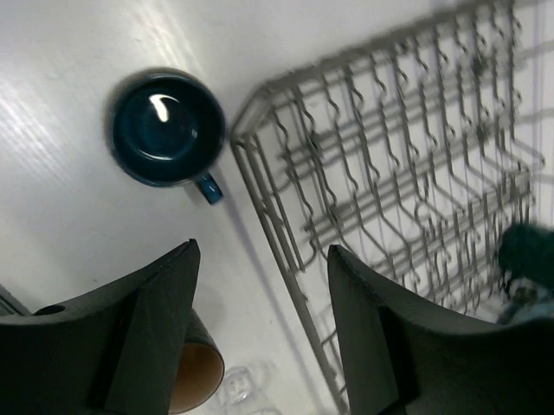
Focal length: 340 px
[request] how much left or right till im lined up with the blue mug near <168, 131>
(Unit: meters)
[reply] left: 0.082 m
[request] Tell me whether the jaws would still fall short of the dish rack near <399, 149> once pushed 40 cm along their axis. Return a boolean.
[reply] false
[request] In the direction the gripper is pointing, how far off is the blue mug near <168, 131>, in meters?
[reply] 0.137 m
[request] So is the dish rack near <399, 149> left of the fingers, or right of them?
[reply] right
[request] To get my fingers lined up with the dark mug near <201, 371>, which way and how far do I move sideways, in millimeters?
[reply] left: 55 mm
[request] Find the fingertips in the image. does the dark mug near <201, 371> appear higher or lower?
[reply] lower
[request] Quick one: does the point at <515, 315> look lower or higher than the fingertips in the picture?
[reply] lower
